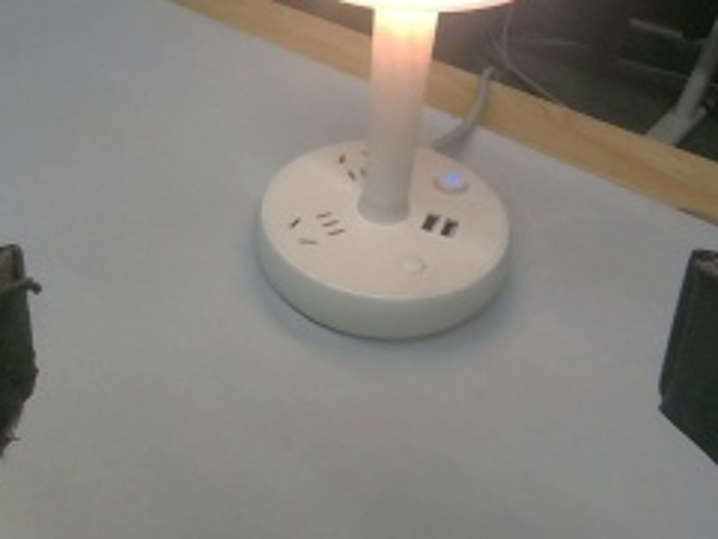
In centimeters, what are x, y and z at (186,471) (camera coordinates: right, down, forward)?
(-6.3, 7.4, 23.3)

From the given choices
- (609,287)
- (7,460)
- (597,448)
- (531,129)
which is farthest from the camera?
(531,129)

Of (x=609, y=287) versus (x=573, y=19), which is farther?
(x=573, y=19)

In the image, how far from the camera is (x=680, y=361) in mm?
93

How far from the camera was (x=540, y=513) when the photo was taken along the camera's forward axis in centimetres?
23.9

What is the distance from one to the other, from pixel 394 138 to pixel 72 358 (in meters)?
0.163

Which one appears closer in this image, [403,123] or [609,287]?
[403,123]

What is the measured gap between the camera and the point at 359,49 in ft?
1.739

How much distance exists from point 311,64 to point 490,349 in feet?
0.889

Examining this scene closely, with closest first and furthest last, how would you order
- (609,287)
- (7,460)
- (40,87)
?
1. (7,460)
2. (609,287)
3. (40,87)

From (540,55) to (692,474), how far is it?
200.4cm

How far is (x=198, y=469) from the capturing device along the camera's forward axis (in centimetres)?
23.5

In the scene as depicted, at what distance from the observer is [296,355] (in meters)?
0.276

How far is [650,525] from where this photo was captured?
0.241 meters

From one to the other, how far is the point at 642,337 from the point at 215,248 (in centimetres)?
19.9

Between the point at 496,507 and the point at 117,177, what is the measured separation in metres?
0.255

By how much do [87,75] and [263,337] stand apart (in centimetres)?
26.7

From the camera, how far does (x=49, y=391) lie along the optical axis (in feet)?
0.820

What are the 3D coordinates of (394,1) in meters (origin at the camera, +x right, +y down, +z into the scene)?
(0.011, -0.084, 0.200)

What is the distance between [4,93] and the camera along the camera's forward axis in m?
0.404

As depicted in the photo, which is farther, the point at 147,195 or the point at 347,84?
the point at 347,84

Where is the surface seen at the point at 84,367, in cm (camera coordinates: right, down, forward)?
(-11.4, 4.1, 26.0)

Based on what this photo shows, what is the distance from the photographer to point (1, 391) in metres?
0.074
